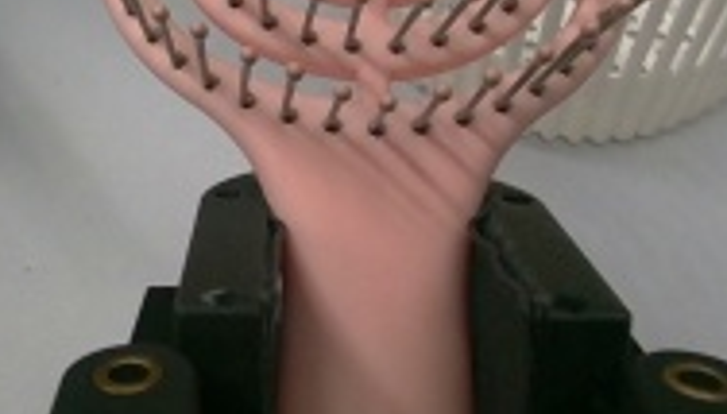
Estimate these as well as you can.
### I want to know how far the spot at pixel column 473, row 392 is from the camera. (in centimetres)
8.8 centimetres

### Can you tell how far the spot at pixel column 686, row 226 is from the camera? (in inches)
9.4 inches

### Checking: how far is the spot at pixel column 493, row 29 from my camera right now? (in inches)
3.3 inches

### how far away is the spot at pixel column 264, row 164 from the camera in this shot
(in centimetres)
8.9 centimetres

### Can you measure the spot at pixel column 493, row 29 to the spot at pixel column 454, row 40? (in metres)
0.004 metres

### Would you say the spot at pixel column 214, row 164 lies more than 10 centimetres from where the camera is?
yes

